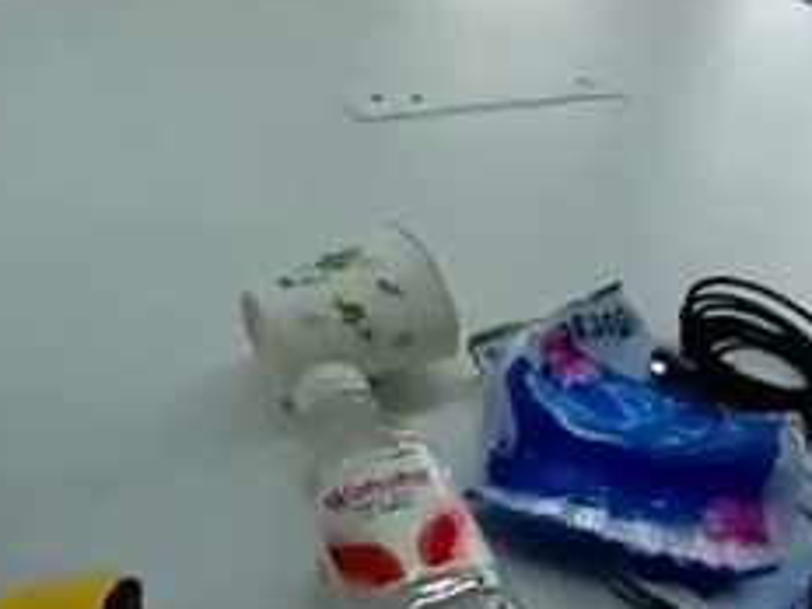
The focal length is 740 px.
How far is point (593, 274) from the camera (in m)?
0.458
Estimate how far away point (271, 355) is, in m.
0.301
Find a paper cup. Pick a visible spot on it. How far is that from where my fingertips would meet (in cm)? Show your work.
Where the fingertips would meet: pixel (463, 543), depth ≈ 12.4 cm
Paper cup: pixel (365, 306), depth ≈ 31.5 cm
Ahead = object depth - fingertip depth = 31.5 - 12.4 = 19.1 cm
Right of the fingertips ≈ -4.6 cm
Down from the fingertips ≈ -3.0 cm
Straight-line distance = √(ahead² + right² + down²) = √(19.1² + (-4.6)² + (-3.0)²) = 19.9 cm
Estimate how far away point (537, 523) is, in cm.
27.5
